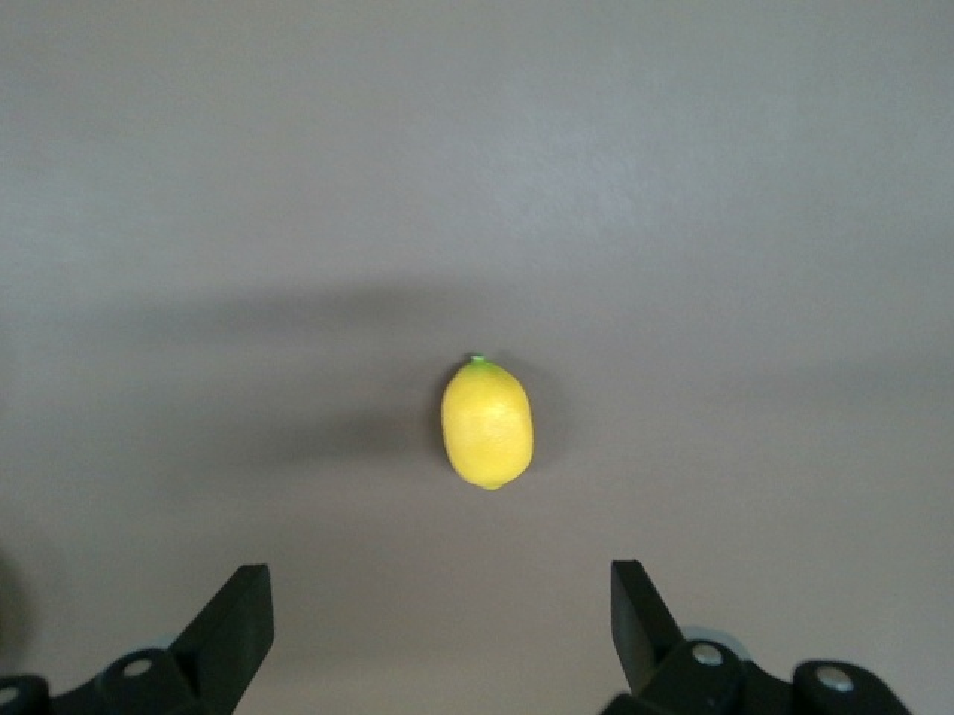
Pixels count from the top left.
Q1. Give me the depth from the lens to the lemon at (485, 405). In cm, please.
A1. 37.8 cm.

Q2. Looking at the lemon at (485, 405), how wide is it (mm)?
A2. 58 mm.

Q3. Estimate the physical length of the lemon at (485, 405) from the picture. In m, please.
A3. 0.094 m.

